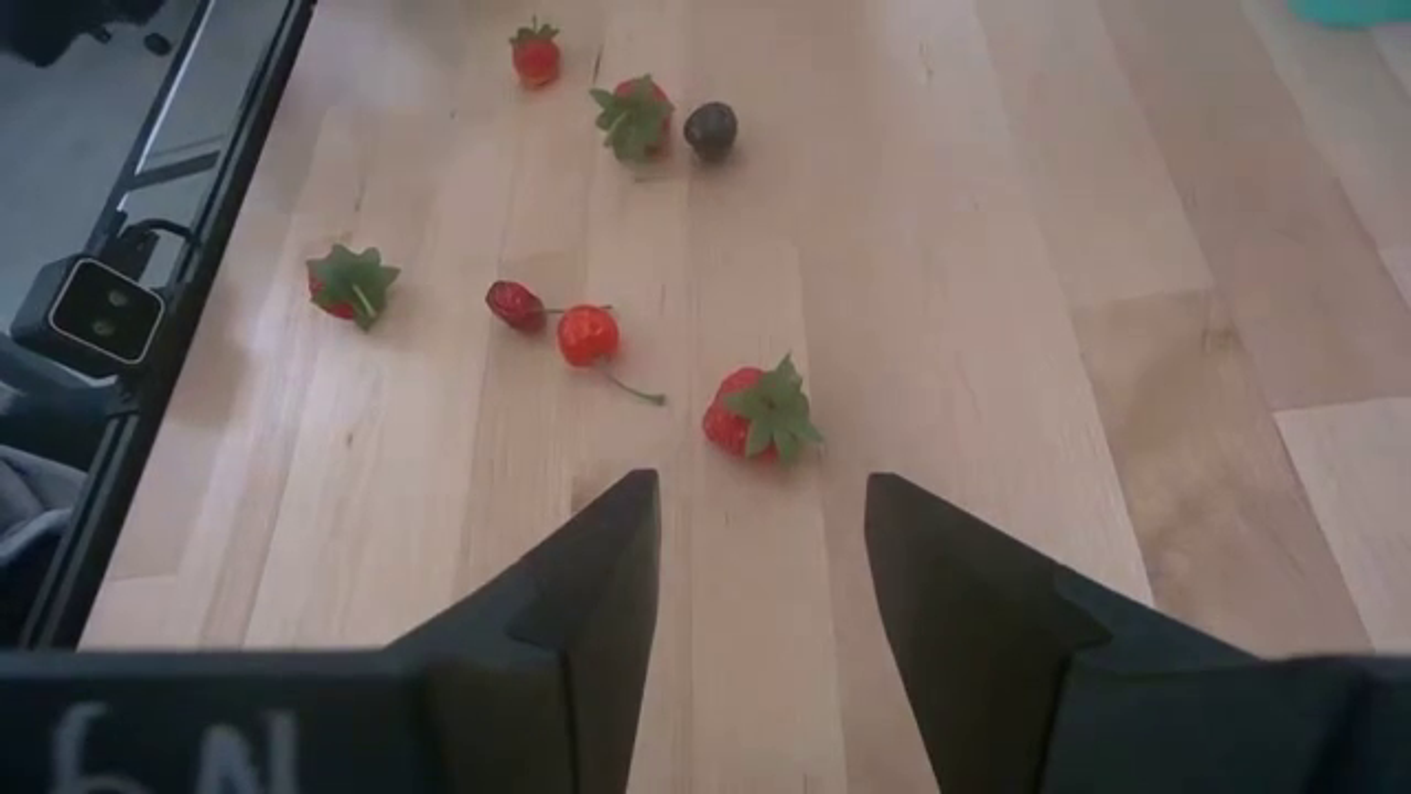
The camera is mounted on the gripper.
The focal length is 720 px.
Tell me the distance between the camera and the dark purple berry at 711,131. Approximately 12 in
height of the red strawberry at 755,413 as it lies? Approximately 1 in
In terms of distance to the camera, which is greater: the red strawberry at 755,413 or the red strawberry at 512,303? The red strawberry at 512,303
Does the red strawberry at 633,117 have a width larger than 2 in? No
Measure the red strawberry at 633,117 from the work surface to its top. Approximately 1 in
